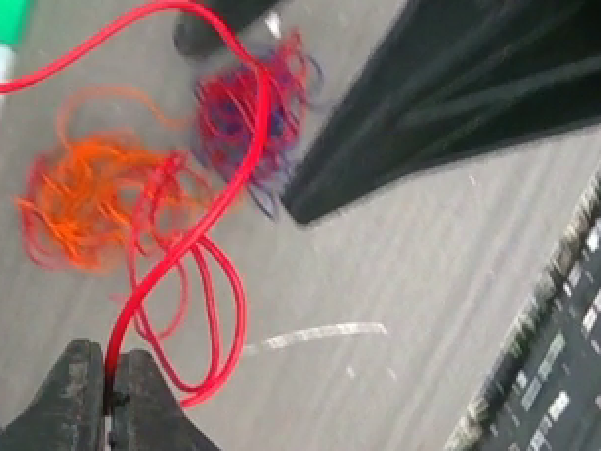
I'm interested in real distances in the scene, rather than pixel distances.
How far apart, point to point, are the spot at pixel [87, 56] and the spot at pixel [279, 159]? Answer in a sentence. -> Between the spot at pixel [87, 56] and the spot at pixel [279, 159], the distance is 124mm.
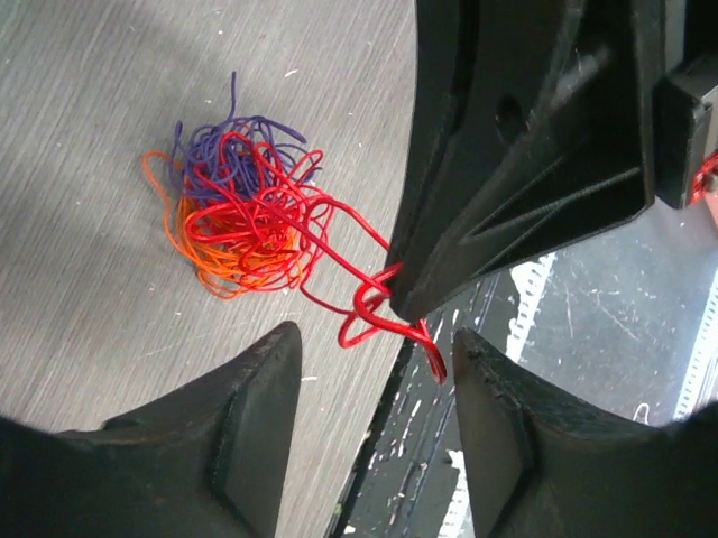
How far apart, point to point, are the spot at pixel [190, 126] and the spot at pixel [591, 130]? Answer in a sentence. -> Between the spot at pixel [190, 126] and the spot at pixel [591, 130], the distance is 258mm.
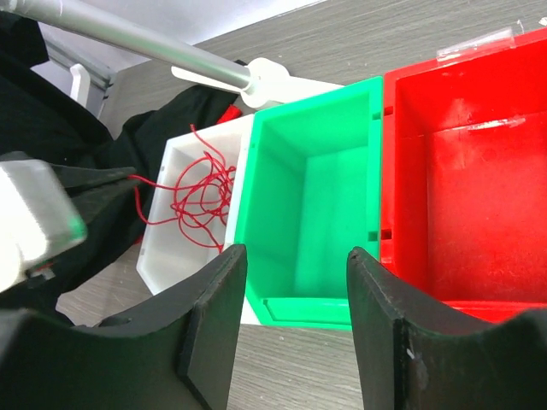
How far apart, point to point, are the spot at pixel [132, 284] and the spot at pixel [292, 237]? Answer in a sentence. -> Between the spot at pixel [132, 284] and the spot at pixel [292, 237], the distance is 256mm.
